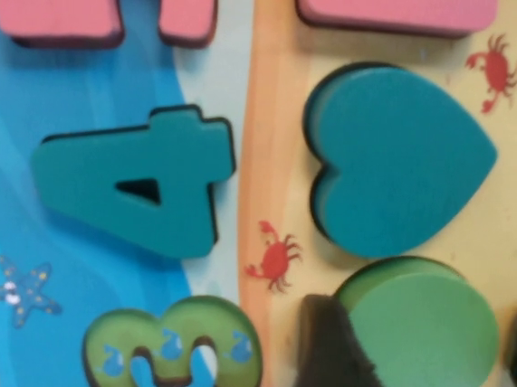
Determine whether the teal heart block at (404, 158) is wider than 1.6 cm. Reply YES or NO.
YES

